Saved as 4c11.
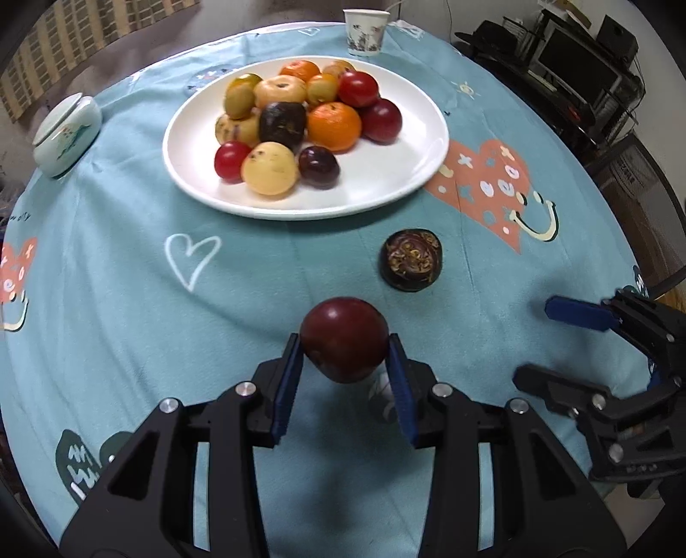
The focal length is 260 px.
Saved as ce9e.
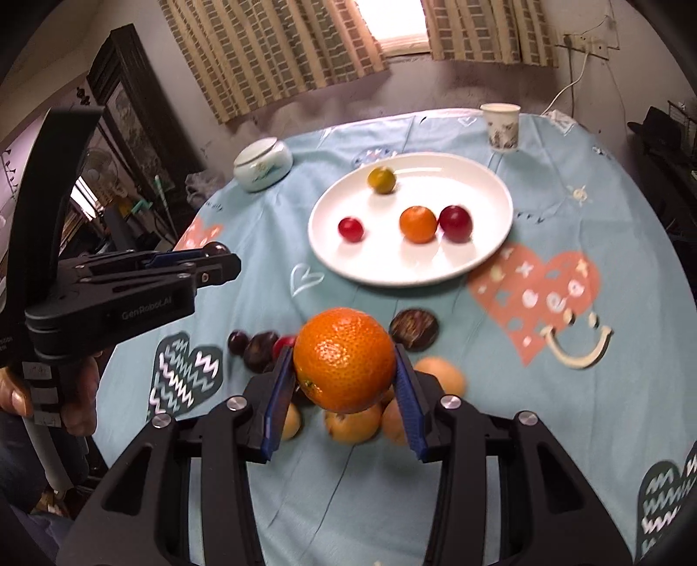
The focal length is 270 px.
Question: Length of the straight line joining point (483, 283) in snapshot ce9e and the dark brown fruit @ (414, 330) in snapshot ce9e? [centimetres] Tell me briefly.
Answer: Best guess: 9.0 cm.

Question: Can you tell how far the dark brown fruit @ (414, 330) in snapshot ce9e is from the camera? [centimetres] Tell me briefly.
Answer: 21.8 cm from the camera.

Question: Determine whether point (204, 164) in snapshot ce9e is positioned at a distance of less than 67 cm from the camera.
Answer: no

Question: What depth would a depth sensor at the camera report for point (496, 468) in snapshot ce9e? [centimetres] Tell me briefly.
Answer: Looks like 14.0 cm.

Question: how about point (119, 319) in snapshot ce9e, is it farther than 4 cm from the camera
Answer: yes

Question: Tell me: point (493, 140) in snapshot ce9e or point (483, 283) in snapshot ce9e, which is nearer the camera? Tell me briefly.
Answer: The closer one is point (483, 283) in snapshot ce9e.

